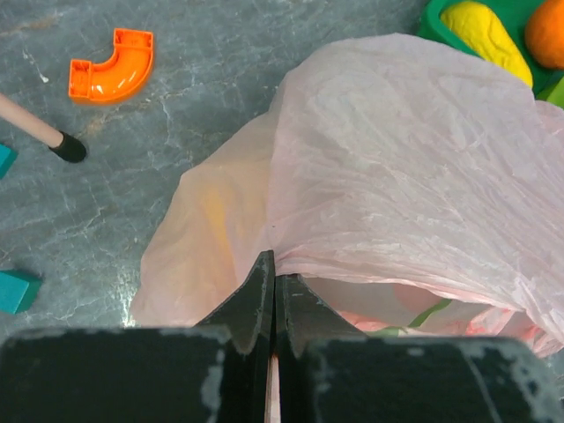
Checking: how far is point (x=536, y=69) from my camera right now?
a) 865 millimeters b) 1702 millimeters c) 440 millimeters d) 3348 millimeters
c) 440 millimeters
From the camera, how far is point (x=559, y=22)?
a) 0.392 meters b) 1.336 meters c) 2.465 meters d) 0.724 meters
a) 0.392 meters
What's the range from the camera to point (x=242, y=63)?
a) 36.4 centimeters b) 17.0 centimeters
a) 36.4 centimeters
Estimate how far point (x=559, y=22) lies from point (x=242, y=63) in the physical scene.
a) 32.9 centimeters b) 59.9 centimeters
a) 32.9 centimeters
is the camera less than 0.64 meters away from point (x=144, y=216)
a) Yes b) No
a) Yes
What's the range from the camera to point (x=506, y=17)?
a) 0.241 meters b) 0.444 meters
b) 0.444 meters
